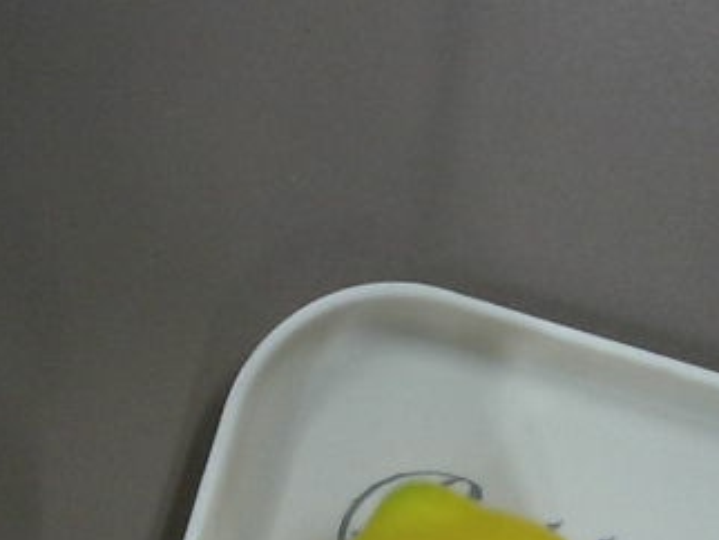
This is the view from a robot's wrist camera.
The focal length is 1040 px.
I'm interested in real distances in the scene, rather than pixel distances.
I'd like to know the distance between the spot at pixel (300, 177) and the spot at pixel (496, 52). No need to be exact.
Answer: The Euclidean distance from the spot at pixel (300, 177) to the spot at pixel (496, 52) measures 5 cm.
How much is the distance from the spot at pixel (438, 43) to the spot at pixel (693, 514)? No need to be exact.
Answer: Measured point to point, the spot at pixel (438, 43) and the spot at pixel (693, 514) are 11 cm apart.
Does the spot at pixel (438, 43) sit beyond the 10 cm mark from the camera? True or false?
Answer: True.
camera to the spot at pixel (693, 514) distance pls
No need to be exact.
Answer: From the lens, the spot at pixel (693, 514) is about 22 cm away.
